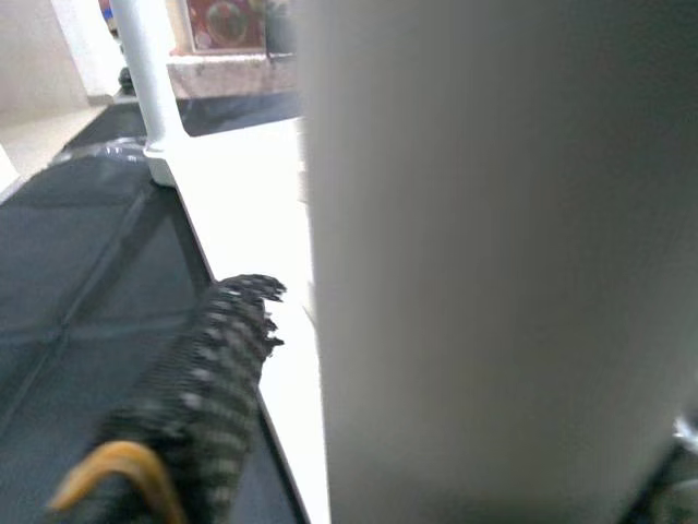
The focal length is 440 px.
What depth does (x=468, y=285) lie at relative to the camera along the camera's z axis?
0.163 ft

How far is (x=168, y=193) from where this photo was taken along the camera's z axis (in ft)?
1.448

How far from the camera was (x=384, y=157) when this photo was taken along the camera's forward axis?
1.88 inches

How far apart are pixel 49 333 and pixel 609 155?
335mm

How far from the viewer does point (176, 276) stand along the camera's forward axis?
331 mm

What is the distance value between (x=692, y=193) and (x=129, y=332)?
0.304m

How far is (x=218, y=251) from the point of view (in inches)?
11.83

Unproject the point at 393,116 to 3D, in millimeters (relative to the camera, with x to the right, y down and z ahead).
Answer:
(5, -15, 47)

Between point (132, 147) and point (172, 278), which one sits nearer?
point (172, 278)

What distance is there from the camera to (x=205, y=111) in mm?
646

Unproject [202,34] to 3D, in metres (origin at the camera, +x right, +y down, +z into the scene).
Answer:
(-0.335, -0.507, 0.998)

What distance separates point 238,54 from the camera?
40.22 inches

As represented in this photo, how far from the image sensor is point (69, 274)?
1.115 ft

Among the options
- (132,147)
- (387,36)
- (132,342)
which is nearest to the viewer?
(387,36)

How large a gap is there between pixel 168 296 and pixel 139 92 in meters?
0.223

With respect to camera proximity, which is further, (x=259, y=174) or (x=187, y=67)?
(x=187, y=67)

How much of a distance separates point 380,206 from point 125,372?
0.259 meters
